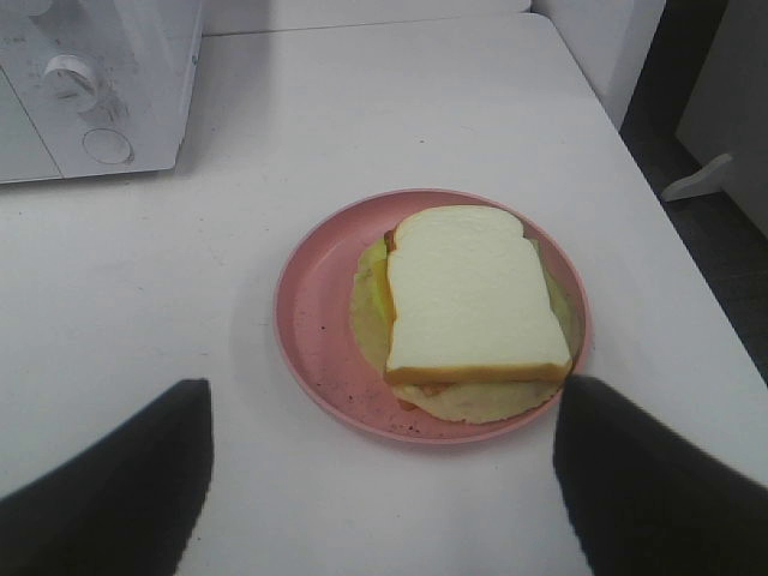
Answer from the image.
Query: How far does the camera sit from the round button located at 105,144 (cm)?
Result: 48.3 centimeters
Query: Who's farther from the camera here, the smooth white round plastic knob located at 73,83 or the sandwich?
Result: the smooth white round plastic knob
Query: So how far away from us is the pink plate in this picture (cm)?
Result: 40.4 centimeters
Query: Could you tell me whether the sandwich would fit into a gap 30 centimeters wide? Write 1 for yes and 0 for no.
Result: 1
